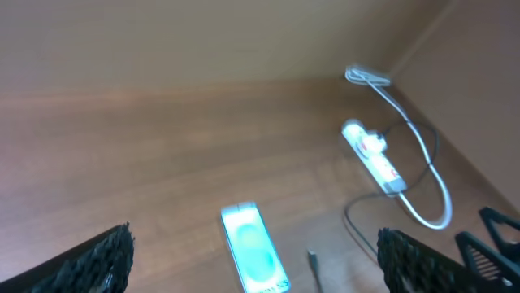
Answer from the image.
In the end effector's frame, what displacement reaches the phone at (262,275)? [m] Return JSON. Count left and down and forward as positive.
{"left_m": -0.004, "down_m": 0.287, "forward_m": 0.209}
